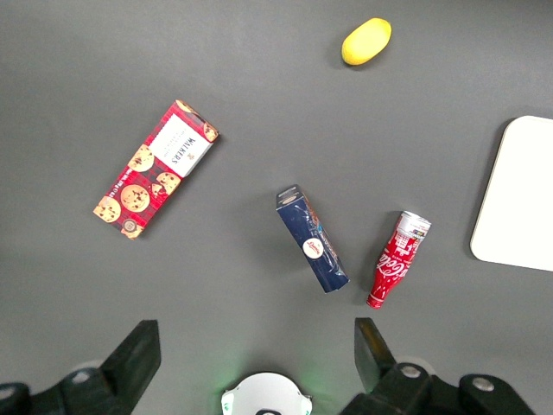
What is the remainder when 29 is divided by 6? The remainder is 5, because 6 times 4 is 24 and 29 minus 24 is 5.
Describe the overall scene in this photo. Several grocery-like items, including two packages, a red container and a yellow fruit-like object, are spread out on a plain grey surface. A white rounded panel sits at the right edge. Black gripper fingers and a white device are visible along the bottom.
What's the camera depth reading for the soda bottle near x=396, y=259? Use inches. Round it. Leave out the unit. 21
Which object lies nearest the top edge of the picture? A yellow lemon or similar fruit
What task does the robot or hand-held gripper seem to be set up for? It seems to be set up to pick up items from the grey surface, though it isn't holding any of them yet.
